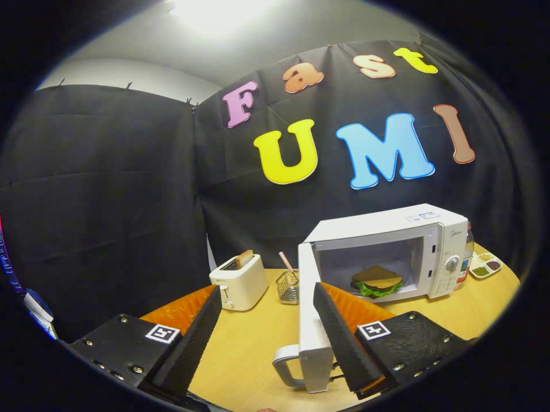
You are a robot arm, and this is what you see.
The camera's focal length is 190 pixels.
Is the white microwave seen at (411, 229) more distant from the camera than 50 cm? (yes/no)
No
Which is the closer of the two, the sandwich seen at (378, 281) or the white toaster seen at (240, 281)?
sandwich
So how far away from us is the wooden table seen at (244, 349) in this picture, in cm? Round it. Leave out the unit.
31
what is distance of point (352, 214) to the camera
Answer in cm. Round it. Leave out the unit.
72
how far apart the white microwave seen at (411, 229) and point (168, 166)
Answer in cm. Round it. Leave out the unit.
108
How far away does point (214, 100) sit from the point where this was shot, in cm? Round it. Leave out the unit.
104
